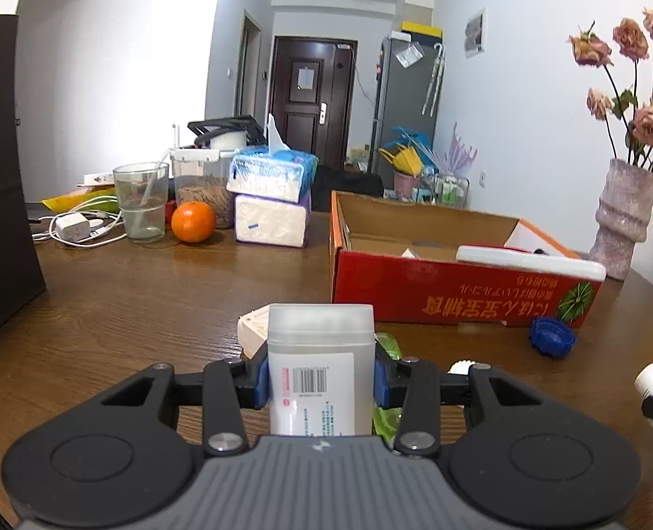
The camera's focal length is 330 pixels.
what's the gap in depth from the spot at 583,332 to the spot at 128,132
The spot at 128,132 sits 2.03 m further back.
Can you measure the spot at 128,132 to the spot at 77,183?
Somewhere around 0.87 m.
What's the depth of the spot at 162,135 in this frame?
Estimated at 2.37 m.
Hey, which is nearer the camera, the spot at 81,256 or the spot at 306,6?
The nearer one is the spot at 81,256.
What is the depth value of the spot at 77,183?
The spot at 77,183 sits about 2.53 m away.
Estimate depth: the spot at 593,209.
Close to 0.83 m.
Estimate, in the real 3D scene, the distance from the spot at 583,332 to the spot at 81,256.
Approximately 0.67 m.
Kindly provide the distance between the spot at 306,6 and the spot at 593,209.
Somewhere around 4.40 m.
